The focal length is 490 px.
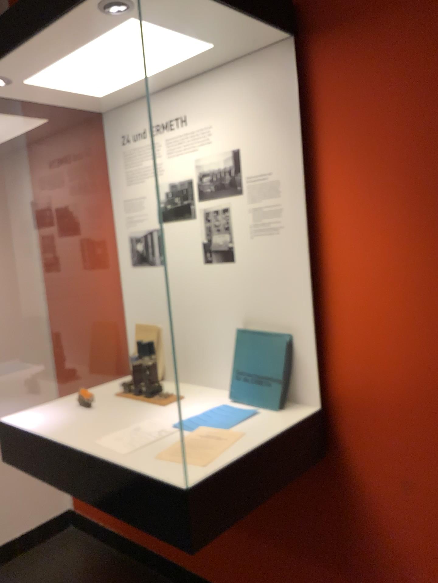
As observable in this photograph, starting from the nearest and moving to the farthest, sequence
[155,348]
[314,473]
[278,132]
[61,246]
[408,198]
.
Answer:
[408,198] → [278,132] → [314,473] → [155,348] → [61,246]

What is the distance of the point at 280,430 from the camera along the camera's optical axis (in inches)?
53.0

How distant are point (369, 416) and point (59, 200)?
1553 mm

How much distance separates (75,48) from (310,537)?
64.1 inches

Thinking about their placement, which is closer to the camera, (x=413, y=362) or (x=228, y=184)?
(x=413, y=362)

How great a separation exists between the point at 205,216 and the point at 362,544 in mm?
1145

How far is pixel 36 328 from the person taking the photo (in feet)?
8.10

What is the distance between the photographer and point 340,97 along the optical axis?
135 cm

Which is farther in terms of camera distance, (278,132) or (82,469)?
(278,132)

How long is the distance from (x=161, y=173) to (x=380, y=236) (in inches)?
33.9

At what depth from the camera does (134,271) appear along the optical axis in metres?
2.02

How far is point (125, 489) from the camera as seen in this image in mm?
1198

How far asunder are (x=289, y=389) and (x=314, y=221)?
53 centimetres

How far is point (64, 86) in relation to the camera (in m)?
2.34

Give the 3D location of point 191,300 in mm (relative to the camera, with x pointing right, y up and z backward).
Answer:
(-96, -57, -1807)

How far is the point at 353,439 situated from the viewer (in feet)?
4.76

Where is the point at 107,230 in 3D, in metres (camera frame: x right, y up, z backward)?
(-0.48, 0.24, -2.15)

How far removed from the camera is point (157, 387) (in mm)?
1771

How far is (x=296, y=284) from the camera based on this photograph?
58.7 inches

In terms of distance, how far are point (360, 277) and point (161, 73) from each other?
951 mm

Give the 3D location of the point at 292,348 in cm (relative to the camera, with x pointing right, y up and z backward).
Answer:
(23, -20, -153)

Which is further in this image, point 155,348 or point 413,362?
point 155,348

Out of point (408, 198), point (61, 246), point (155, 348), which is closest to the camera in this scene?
point (408, 198)
